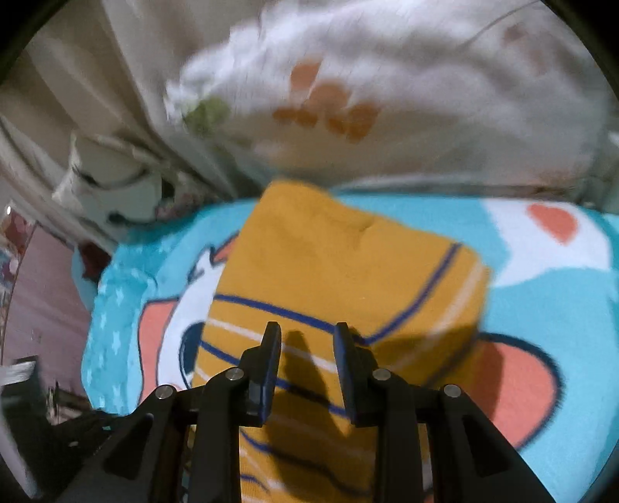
- Order the point at 420,185 and the point at 260,172 by distance to the camera: which is closest?
- the point at 420,185
- What is the depth value of the point at 321,449? Measure in mm.
- 98 mm
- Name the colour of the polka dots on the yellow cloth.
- The yellow cloth has blue and white stripes, not polka dots.
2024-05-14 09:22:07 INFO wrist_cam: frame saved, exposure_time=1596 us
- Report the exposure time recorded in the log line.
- 1596 us
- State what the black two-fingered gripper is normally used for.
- It is used for grasping and holding objects.
- What depth does the camera see the spot near 329,279 at? Measure in mm.
- 159 mm
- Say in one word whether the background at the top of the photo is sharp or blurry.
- Blurry
